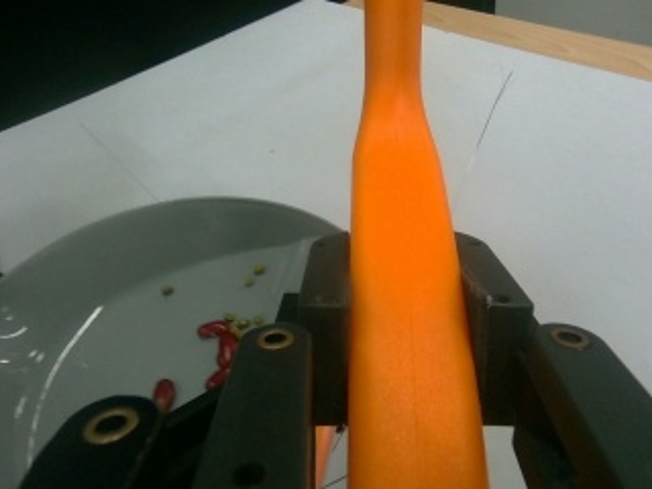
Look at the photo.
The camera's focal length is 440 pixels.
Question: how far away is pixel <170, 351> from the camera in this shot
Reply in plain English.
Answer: Somewhere near 20.8 cm.

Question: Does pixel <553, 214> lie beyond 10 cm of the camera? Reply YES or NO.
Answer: YES

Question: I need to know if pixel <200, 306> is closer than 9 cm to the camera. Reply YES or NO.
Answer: NO

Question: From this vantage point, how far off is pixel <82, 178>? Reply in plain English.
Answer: Close to 31.6 cm.

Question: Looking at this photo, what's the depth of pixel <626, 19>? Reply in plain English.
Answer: Pixel <626, 19> sits about 128.3 cm away.

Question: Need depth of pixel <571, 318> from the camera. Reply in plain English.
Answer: Somewhere near 18.0 cm.

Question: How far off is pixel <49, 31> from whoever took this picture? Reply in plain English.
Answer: About 39.7 cm.

